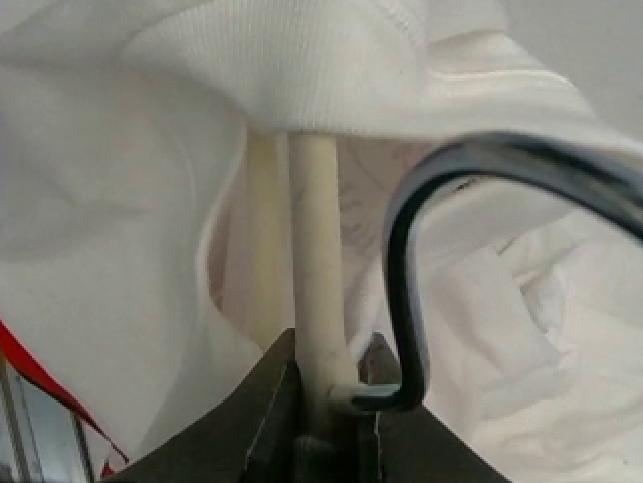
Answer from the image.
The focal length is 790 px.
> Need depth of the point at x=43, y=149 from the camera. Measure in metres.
Approximately 0.188 metres.
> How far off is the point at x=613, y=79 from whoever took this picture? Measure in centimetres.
Approximately 46.1 centimetres.
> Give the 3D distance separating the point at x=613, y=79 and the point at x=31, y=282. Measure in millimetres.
Approximately 372 millimetres.
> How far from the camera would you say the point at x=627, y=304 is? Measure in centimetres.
Approximately 41.4 centimetres.
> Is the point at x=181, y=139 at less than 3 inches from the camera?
No.
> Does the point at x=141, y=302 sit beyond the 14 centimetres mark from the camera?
Yes.
